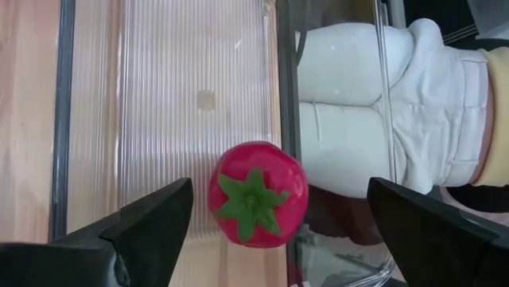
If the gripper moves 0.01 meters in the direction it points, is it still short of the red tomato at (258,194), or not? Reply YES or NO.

YES

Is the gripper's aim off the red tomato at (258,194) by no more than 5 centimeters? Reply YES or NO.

YES

